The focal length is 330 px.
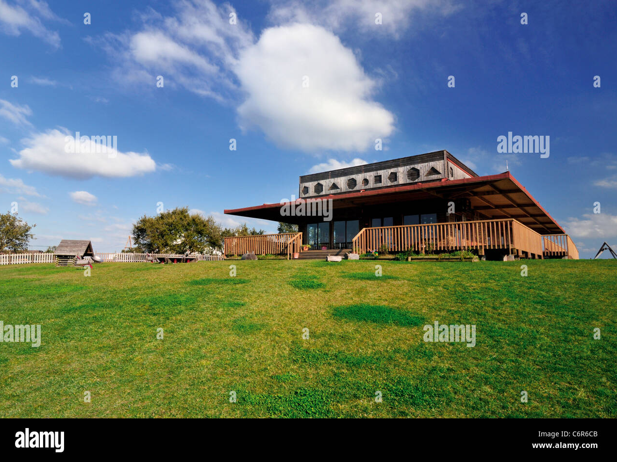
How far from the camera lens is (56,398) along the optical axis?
4.72 metres

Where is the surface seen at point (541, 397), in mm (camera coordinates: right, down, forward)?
(3043, 2187, 4324)

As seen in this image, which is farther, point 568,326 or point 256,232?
point 256,232

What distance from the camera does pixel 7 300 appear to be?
9.80 meters

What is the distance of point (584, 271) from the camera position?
10.8 metres

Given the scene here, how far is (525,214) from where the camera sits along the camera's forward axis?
25.7 metres

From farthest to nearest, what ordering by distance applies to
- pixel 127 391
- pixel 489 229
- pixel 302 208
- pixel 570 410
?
pixel 302 208
pixel 489 229
pixel 127 391
pixel 570 410

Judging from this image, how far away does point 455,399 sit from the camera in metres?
4.35

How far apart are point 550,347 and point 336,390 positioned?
3824mm

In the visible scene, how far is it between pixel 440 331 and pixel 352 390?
2.70 m

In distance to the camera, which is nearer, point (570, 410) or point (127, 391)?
point (570, 410)

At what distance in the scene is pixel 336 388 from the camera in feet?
15.4

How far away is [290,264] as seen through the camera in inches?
591

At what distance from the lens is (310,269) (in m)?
13.2

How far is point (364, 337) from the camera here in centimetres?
627

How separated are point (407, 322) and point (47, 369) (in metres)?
6.67

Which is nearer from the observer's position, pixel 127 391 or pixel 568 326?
pixel 127 391

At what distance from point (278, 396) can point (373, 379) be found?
55.7 inches

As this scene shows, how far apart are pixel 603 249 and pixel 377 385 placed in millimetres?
34302

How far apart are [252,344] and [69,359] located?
3.25 meters

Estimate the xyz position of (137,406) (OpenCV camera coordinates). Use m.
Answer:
(-2.33, 2.40, 4.45)

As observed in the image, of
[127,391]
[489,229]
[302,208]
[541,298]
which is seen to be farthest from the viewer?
[302,208]

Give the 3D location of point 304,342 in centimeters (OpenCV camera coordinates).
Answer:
(-7, 211, 620)
